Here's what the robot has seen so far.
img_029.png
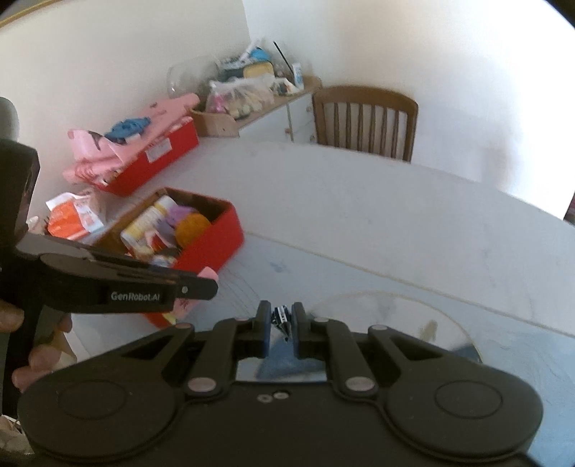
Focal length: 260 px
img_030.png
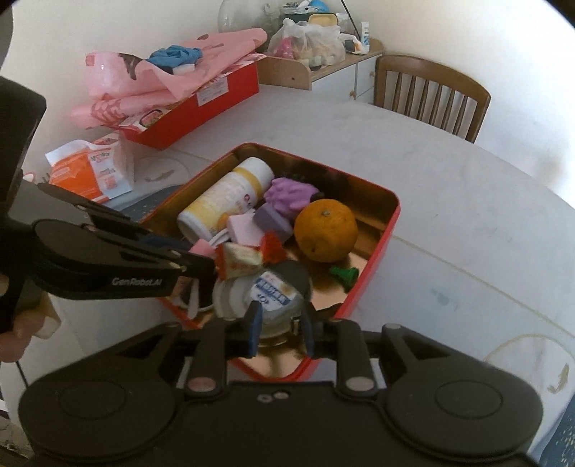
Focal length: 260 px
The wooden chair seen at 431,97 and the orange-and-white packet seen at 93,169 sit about 42.5 inches from each other.
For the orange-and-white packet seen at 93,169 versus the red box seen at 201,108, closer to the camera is the orange-and-white packet.
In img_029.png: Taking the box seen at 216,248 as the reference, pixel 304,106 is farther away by 25.4 inches.
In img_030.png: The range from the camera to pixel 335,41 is 22.0 inches.
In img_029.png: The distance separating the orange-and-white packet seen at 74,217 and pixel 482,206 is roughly 31.5 inches.
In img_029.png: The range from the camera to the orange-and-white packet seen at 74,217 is 17.5 inches.
